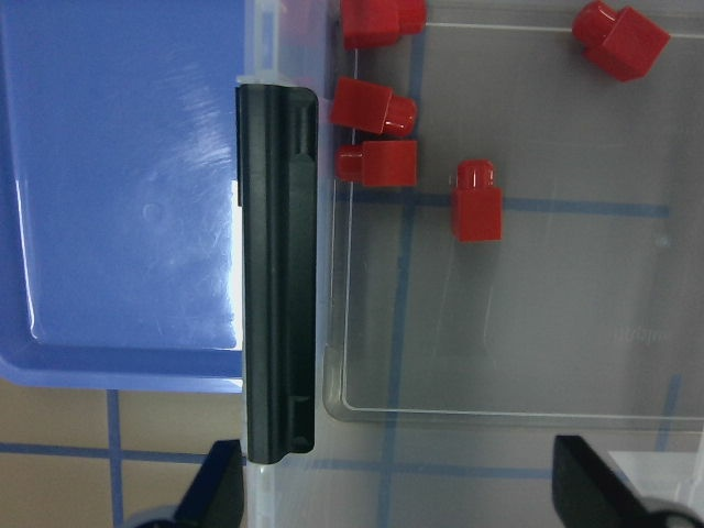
The red block at pixel (477,204) measures 34 millimeters across.
The maximum extent of the red block at pixel (477,204) is roughly 58 millimeters.
